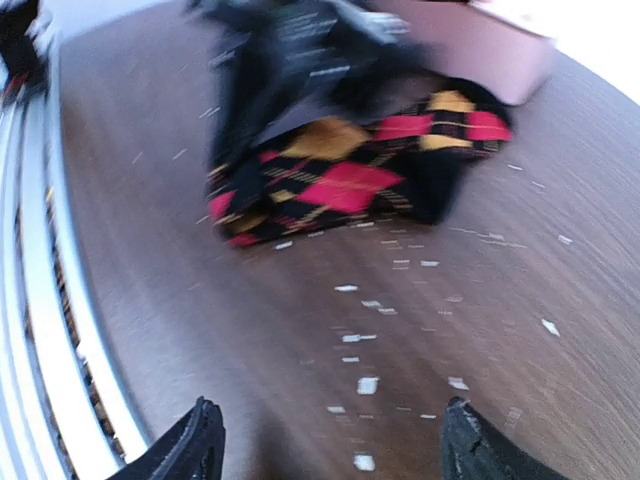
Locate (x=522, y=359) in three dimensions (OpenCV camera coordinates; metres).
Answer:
(0.096, 0.059, 0.138)

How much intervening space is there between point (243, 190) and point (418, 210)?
0.310 feet

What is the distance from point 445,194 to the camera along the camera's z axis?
18.2 centimetres

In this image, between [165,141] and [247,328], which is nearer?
[247,328]

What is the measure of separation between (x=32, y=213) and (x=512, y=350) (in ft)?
1.033

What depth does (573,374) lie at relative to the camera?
0.131 m

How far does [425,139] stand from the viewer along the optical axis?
0.710 ft

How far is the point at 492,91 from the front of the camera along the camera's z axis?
266 millimetres

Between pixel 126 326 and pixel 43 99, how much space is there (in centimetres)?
35.0

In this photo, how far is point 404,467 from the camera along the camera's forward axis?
112mm

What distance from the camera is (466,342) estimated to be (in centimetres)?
14.5

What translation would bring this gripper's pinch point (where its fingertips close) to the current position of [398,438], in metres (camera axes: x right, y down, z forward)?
(0.028, 0.027, 0.028)

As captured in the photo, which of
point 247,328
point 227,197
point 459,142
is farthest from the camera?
point 459,142

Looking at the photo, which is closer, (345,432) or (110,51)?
(345,432)

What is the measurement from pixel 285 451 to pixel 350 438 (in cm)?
2.7

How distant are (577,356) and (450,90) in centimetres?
23.0

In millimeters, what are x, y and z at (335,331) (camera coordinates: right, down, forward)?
(5, 42, 148)

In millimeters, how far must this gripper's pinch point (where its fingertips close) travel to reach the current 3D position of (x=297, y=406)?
40

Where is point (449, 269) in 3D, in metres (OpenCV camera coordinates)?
(0.065, 0.016, 0.168)

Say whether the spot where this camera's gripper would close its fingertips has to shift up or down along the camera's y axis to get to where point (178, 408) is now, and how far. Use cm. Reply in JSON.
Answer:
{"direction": "down", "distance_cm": 1.8}

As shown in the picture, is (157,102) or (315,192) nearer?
(315,192)

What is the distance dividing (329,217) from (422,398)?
10.1 centimetres

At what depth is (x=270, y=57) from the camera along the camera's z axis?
14.3cm

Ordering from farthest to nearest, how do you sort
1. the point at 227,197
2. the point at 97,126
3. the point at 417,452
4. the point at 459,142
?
the point at 97,126 → the point at 459,142 → the point at 227,197 → the point at 417,452

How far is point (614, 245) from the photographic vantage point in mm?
181

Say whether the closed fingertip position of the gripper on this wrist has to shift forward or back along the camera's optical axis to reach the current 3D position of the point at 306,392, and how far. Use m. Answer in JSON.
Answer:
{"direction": "forward", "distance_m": 0.039}

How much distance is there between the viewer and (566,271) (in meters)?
0.168
